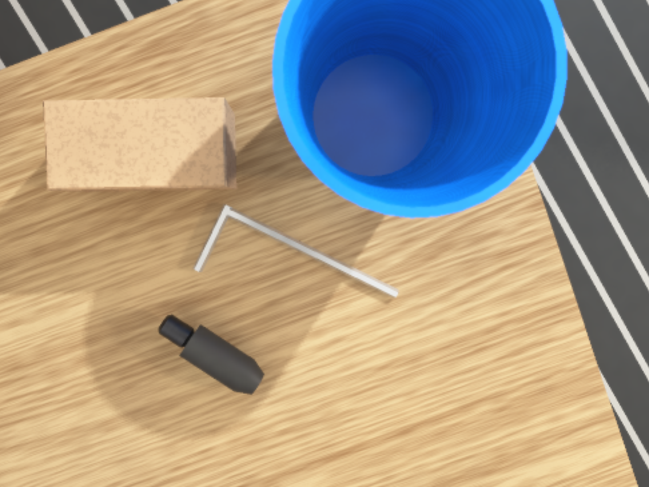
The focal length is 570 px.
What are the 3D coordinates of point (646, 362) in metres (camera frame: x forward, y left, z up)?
(0.269, -0.146, -0.054)

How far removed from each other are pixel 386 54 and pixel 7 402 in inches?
8.93

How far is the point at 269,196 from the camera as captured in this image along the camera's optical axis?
25.0 cm

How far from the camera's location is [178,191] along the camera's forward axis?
247 millimetres

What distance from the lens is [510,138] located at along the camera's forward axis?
0.584 ft

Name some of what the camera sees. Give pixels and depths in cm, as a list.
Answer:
- plug [212, 355]: 23.8 cm
- cup [419, 68]: 24.1 cm
- hex key [287, 242]: 24.8 cm
- box [139, 144]: 20.3 cm

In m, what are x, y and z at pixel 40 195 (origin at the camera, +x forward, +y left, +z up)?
(0.244, 0.124, 0.021)

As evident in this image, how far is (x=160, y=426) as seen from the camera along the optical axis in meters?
0.255

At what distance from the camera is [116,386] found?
25.2cm

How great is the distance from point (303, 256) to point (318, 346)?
41 millimetres

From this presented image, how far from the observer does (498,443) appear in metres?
0.266

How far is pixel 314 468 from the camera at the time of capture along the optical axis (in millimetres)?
261

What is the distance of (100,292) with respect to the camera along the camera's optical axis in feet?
0.815

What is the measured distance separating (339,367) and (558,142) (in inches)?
5.46
